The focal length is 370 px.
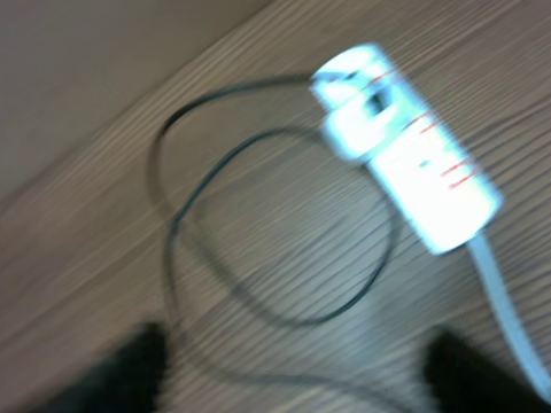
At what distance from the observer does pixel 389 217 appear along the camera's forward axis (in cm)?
33.1

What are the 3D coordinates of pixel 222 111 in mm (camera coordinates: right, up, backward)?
(-57, 104, -415)

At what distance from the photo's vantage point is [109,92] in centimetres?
43.7

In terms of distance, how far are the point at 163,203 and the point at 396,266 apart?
0.256 meters

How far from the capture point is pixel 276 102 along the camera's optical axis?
0.392m

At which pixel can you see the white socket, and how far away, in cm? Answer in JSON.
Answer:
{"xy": [410, 149], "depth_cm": 30.9}

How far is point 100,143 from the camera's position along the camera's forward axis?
1.541 ft

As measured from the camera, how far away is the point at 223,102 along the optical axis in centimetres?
41.6

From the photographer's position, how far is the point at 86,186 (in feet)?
1.528

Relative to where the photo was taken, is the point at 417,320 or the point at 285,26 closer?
the point at 417,320

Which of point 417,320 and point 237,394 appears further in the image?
point 237,394

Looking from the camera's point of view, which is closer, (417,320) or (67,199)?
(417,320)

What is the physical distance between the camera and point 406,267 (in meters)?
0.319

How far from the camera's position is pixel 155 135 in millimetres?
441

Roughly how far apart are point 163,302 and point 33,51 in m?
0.269

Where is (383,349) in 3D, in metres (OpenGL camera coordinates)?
(0.094, -0.124, -0.315)

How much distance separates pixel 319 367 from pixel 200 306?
0.439 ft

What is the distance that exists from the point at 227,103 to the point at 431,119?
21.4cm
